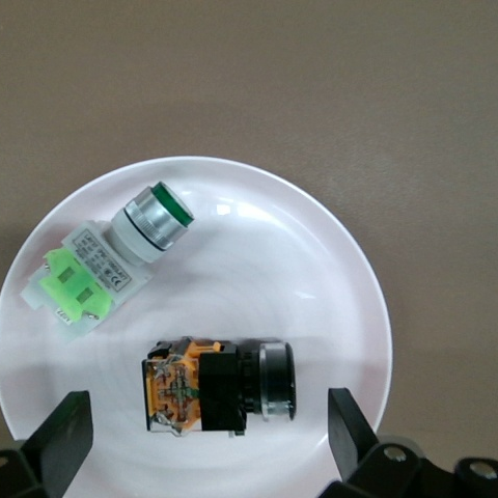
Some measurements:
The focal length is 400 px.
Q1. sideways offset the pink plate @ 337,280 vs gripper
Reply in plain English.
A1. Just about 6.0cm right.

Q2. Give the up/down error between the gripper's forward axis and the green switch @ 104,265, measured in the wrist camera view. Reply in plain English.
A2. Jog 5.3cm up.

Q3. Can you see the orange switch? True or false?
A3. True.

